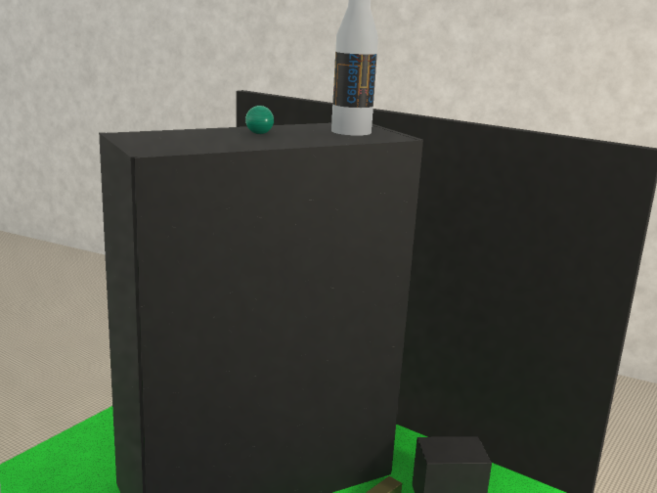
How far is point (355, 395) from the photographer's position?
3.741ft

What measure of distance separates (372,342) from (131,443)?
385mm

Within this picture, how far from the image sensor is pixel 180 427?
3.278 ft

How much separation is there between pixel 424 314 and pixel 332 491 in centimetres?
37.5

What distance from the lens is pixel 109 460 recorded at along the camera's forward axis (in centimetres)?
122.7

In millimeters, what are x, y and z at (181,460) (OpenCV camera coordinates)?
(-206, 299, 1016)

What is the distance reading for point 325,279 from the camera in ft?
3.42

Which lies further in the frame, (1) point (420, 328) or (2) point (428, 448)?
(1) point (420, 328)

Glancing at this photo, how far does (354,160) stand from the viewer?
100.5 centimetres

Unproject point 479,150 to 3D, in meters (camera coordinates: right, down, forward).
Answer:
(0.255, -0.162, 1.235)

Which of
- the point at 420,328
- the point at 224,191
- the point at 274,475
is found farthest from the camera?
the point at 420,328

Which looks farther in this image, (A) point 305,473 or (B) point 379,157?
(A) point 305,473

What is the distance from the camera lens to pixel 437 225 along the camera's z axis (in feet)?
4.31

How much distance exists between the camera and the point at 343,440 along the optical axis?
3.798 feet

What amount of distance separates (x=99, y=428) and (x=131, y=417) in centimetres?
34.2

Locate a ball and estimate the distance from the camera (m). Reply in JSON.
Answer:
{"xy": [259, 119], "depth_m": 1.011}

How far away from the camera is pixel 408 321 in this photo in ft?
4.59

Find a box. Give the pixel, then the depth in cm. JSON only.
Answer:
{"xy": [451, 466], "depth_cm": 112.1}

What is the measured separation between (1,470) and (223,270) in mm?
568
